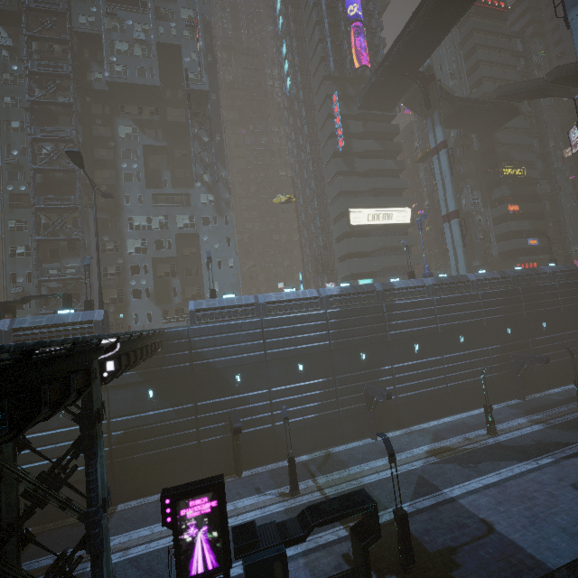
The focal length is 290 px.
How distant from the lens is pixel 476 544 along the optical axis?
14.0m

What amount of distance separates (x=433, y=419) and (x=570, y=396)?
15.6 meters

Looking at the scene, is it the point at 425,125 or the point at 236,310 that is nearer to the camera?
the point at 236,310

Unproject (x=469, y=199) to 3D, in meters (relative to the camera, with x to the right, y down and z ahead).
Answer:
(29.46, -14.69, 47.25)

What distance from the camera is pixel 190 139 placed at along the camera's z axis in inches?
1548

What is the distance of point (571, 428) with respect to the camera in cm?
2372

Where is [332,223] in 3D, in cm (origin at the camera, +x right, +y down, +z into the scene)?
(684, -1023, 4516)

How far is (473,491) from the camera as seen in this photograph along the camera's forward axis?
57.8ft

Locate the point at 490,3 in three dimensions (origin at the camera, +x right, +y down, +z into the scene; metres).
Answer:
(35.25, -49.92, 50.47)

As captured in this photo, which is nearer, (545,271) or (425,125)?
(545,271)

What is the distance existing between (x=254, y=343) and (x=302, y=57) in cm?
4849

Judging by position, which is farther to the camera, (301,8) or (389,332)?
(301,8)

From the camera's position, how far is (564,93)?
119 feet

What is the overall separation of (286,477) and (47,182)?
1556 inches

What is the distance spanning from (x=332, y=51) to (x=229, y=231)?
32.3m

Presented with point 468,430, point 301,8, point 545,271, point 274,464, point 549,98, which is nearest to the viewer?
point 274,464

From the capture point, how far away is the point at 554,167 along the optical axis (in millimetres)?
55500

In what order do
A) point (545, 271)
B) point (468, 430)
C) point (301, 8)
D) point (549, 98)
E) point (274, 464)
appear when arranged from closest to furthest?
point (274, 464)
point (468, 430)
point (545, 271)
point (301, 8)
point (549, 98)

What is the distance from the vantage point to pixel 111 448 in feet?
69.5

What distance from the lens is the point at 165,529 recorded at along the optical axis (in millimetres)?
17562

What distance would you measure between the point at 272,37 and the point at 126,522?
96.0m

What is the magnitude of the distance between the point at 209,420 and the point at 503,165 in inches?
2303

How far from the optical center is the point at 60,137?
109 feet
